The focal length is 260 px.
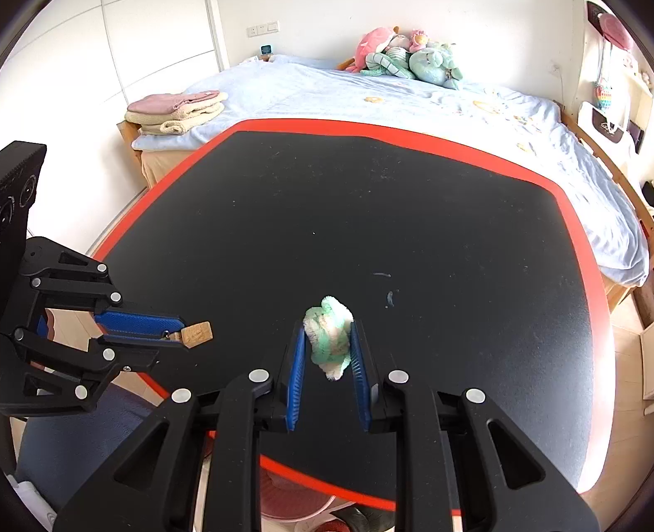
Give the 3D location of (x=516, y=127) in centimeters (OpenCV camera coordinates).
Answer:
(70.2, -51.2, 64.7)

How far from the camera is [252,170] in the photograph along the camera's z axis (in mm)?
358

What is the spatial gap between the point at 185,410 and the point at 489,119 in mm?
1036

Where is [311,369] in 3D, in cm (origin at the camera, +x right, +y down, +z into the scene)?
(-1.1, 7.8, 18.1)

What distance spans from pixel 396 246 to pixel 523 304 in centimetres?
14.6

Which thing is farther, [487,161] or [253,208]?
[487,161]

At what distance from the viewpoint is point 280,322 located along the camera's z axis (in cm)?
20.7

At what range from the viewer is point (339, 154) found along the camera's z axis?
0.365 metres

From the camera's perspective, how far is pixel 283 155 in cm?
37.7

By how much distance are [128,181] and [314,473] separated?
5.454 feet

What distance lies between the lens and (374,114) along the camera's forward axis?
0.627m

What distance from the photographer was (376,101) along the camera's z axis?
0.707 meters

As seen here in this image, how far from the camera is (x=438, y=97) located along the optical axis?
2.527 feet

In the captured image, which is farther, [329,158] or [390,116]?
[390,116]

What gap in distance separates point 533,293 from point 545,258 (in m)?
0.065

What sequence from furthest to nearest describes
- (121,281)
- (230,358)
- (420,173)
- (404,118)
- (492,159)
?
1. (404,118)
2. (492,159)
3. (420,173)
4. (121,281)
5. (230,358)

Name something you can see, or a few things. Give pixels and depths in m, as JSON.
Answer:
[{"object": "black table", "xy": [409, 212], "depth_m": 0.278}, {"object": "crumpled green-and-white wad", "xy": [329, 337], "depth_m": 0.110}, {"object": "clothespin", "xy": [197, 334], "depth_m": 0.135}, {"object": "bed", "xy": [409, 100], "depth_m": 0.725}]

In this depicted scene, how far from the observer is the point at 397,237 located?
0.256m
